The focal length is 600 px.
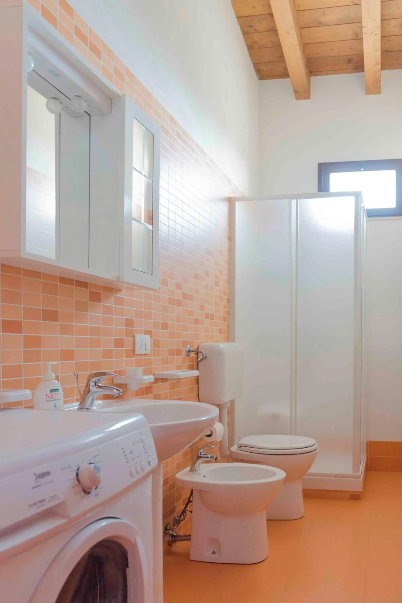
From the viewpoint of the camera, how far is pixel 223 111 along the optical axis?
12.5ft

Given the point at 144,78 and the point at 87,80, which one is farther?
the point at 144,78

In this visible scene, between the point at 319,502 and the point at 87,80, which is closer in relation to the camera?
the point at 87,80

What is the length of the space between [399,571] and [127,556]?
1.84 meters

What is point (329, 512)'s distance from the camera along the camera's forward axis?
339cm

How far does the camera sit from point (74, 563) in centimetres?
85

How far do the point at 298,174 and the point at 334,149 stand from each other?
34 centimetres

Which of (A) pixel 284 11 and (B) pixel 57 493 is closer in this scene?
(B) pixel 57 493

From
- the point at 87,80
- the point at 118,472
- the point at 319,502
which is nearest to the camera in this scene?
the point at 118,472

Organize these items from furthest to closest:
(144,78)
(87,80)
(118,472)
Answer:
(144,78) > (87,80) > (118,472)

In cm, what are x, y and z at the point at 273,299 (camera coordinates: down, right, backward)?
(-1, 47, -390)

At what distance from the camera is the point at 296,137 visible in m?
4.88

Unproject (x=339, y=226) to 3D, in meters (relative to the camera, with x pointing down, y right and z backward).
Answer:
(-0.47, 0.88, -3.82)

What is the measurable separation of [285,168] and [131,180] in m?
3.07

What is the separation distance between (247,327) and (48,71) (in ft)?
8.19

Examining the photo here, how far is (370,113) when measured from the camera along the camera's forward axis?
4762mm

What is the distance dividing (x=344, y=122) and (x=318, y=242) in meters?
1.48

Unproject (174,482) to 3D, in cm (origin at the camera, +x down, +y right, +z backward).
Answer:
(83, -12, -278)

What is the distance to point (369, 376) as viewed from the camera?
4582mm

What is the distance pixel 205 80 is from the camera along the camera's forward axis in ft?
11.3

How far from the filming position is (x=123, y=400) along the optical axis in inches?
80.2

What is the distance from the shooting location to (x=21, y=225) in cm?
140

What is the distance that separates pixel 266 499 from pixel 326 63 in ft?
11.6
